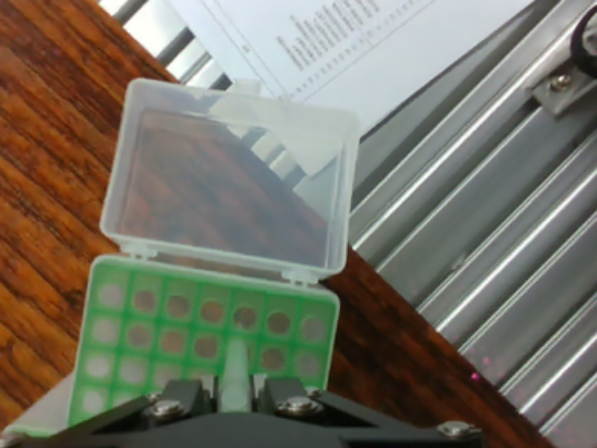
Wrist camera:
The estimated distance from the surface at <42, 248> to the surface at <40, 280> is 2.2cm.
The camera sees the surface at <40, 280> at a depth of 46.6cm.
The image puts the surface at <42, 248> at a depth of 46.5cm.
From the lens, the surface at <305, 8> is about 46.7cm away.
